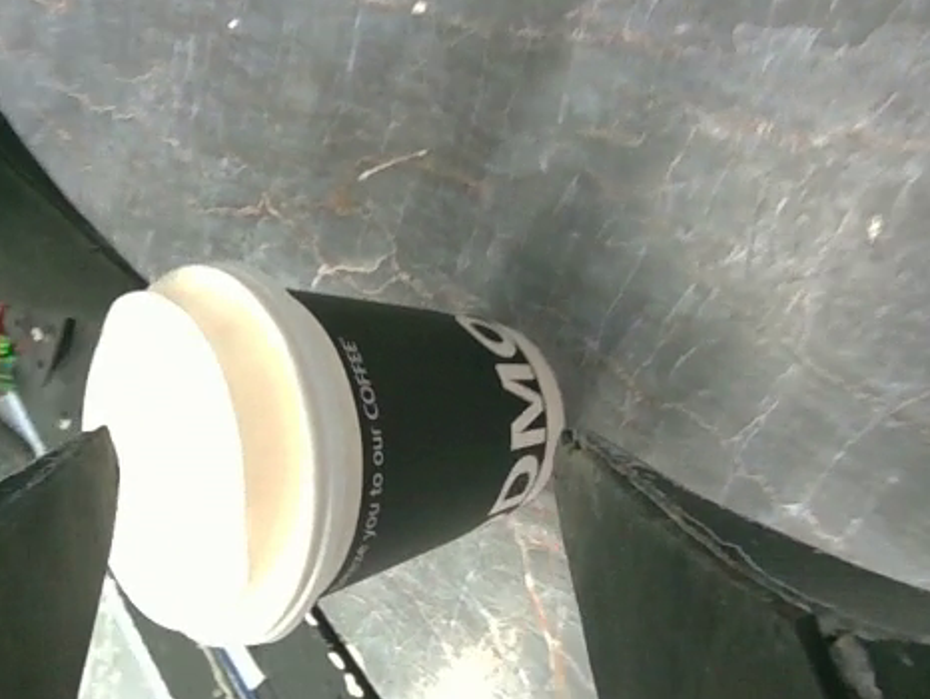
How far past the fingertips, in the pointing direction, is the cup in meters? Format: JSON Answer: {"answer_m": 0.018}
